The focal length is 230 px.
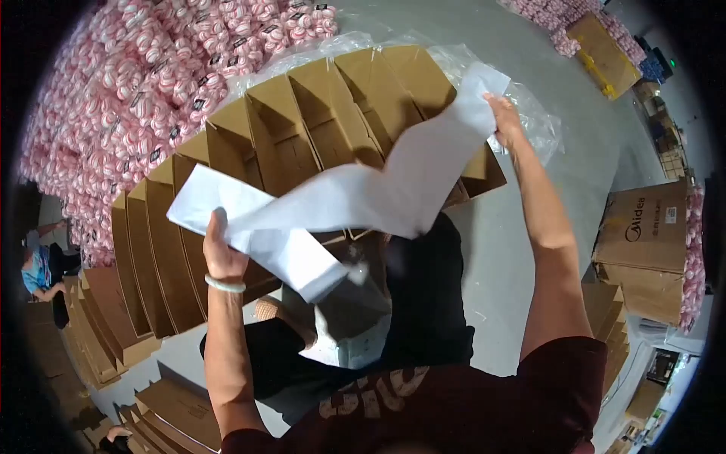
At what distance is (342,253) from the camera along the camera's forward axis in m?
0.78

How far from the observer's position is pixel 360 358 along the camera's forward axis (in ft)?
1.94

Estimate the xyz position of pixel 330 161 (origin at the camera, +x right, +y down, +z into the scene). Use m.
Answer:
(-0.129, -0.247, 0.793)

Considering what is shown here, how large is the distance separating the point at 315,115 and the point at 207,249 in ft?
2.13

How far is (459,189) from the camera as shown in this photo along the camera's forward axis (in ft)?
1.71

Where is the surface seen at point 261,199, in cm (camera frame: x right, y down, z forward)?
(-18.3, -5.5, 37.0)

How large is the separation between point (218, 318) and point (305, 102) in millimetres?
704

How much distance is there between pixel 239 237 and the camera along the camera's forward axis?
1.100ft

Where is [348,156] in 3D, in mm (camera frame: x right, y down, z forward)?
(-69, -273, 817)

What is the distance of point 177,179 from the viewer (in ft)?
1.64

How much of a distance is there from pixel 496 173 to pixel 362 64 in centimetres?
55.8

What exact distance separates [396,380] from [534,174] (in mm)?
369

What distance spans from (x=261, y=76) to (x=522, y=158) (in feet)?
3.04

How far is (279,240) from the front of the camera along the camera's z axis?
17.09 inches

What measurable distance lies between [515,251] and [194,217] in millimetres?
1028

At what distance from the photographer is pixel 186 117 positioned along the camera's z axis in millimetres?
617

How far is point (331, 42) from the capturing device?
2.507 feet

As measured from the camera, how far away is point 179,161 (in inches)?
20.54
